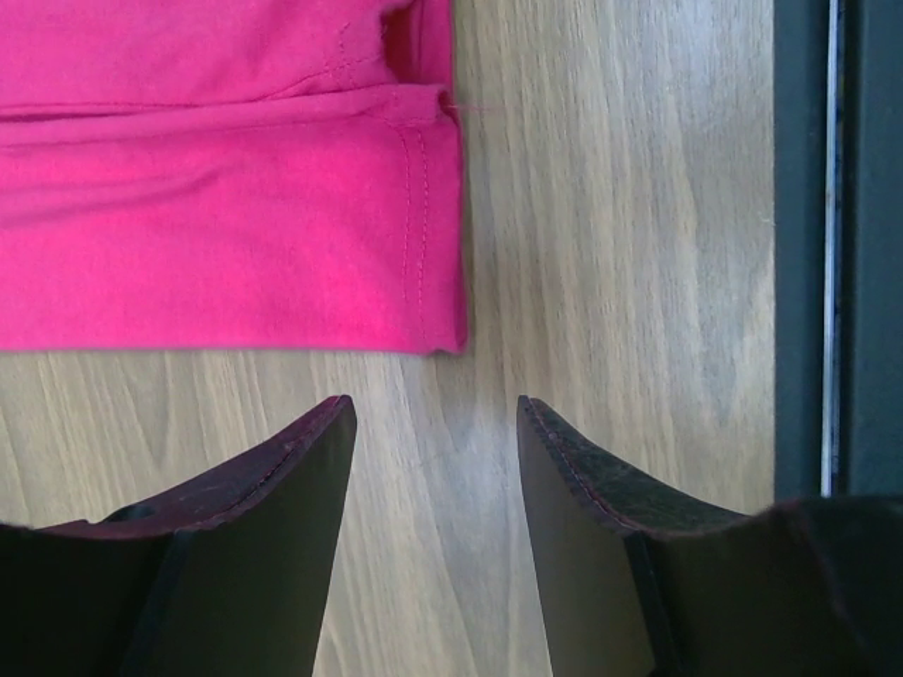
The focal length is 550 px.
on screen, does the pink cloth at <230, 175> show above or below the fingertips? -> above
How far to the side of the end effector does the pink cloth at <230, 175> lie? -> left by 7.7 cm
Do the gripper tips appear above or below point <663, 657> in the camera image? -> above
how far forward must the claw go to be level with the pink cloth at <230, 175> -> around 9.6 cm
